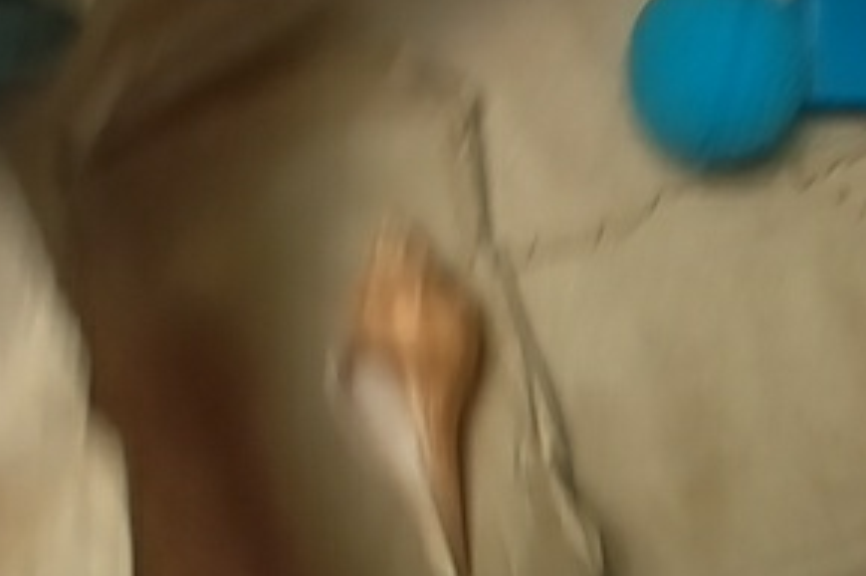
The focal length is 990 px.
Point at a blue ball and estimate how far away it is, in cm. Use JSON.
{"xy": [715, 55], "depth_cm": 20.2}
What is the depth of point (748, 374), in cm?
23.3
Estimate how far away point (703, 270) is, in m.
0.232
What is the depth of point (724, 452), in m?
0.235
